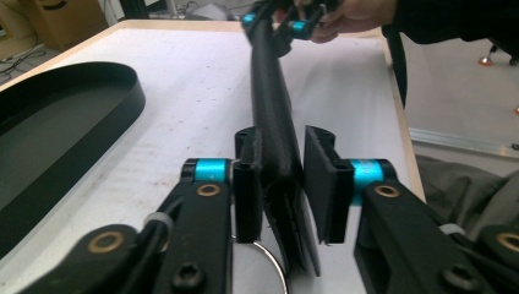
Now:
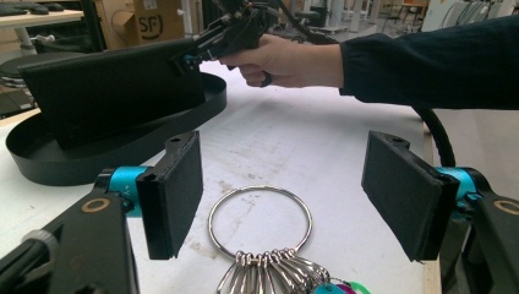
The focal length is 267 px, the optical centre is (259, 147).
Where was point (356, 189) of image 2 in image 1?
hidden
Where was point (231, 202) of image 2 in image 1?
hidden
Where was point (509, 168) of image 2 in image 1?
[454, 88]
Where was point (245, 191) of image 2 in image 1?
hidden
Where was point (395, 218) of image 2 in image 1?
on the gripper
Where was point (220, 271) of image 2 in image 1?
out of view
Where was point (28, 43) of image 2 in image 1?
out of view
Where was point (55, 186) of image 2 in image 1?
out of view
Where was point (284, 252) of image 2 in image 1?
out of view
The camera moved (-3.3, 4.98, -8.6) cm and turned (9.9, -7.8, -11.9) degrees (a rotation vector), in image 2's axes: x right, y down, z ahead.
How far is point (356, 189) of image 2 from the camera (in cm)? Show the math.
Match in image 1: hidden, so can't triangulate
Depth ≈ 26.7 cm
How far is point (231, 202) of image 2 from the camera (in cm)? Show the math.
Match in image 1: hidden, so can't triangulate
Depth ≈ 24.7 cm
